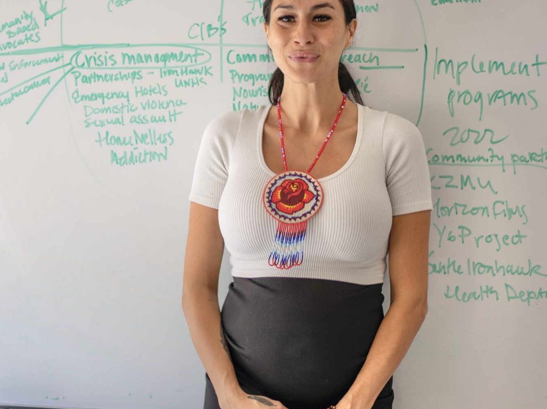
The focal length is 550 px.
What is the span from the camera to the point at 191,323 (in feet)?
4.33

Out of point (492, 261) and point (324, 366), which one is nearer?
point (324, 366)

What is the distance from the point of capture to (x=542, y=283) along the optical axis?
4.84ft

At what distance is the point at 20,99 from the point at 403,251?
119 centimetres

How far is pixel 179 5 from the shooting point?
1550 millimetres

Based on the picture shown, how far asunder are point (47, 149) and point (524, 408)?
1526mm

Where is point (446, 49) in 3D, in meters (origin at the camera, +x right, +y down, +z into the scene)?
(0.47, -0.42, 1.47)

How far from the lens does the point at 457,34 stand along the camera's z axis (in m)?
1.46

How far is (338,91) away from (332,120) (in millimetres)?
77

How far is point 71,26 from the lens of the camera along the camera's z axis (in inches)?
62.9

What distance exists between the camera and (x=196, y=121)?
5.15ft

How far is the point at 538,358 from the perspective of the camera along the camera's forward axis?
4.88 ft

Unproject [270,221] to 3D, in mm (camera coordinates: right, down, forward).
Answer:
(-5, 37, 1224)

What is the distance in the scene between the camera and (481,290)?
150cm

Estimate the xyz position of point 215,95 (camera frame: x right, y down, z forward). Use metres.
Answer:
(-0.17, -0.31, 1.56)

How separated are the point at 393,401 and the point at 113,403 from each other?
806 mm

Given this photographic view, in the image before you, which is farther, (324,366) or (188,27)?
(188,27)

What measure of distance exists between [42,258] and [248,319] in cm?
75

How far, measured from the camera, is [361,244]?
1202 millimetres

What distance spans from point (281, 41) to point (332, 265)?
0.53m
